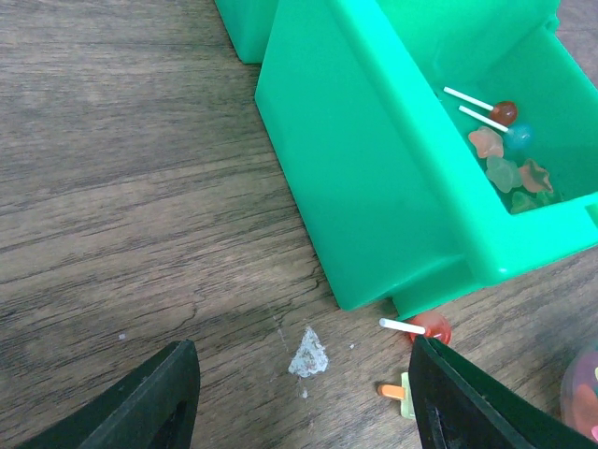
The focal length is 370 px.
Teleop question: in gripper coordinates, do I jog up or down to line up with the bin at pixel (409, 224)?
up
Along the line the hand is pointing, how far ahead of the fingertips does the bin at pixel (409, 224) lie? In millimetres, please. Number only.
9
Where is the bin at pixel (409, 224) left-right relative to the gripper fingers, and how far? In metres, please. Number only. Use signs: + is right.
0.025
